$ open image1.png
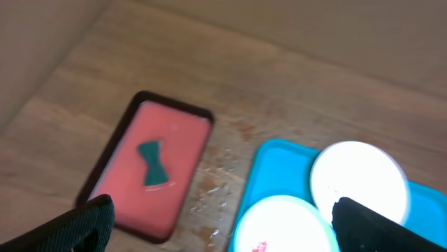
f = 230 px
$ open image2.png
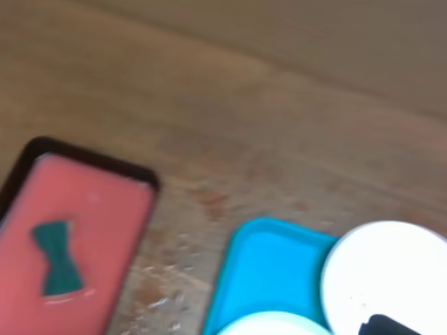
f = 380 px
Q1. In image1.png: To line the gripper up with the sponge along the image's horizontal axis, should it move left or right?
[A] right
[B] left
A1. B

